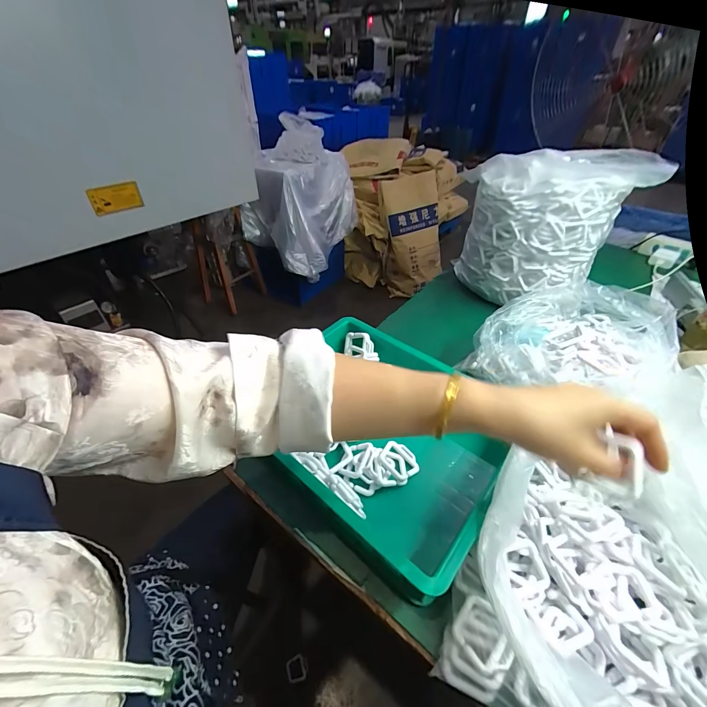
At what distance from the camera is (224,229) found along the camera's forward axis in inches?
69.75

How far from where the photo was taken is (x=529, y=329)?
1.766ft

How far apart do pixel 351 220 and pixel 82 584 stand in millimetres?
2148

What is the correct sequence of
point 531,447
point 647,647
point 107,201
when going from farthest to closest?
point 107,201
point 647,647
point 531,447

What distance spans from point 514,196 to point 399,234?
1.555 m

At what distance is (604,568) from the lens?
0.322m

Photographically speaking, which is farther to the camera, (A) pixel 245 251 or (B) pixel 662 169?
(A) pixel 245 251

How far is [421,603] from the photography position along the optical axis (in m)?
0.344

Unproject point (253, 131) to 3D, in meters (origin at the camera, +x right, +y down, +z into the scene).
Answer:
(-0.561, -1.243, 1.869)

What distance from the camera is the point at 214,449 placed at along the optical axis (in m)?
0.277

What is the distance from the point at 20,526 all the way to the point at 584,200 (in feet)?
2.623

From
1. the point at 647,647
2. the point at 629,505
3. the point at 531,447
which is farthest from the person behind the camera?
the point at 629,505

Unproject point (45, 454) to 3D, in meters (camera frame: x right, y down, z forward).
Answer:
(-0.171, 0.056, 0.185)

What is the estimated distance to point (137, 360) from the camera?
8.72 inches

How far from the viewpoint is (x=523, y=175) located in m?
0.645

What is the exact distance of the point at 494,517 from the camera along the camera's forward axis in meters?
0.322

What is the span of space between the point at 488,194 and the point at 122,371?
0.690 metres

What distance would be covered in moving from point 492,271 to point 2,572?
78.7 centimetres

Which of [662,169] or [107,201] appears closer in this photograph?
[662,169]

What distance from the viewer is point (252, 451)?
11.46 inches

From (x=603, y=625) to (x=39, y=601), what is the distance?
1.331 ft

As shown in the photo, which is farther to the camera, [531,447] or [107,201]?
[107,201]

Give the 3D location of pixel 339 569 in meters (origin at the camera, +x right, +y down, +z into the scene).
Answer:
(-0.016, 0.248, 0.382)
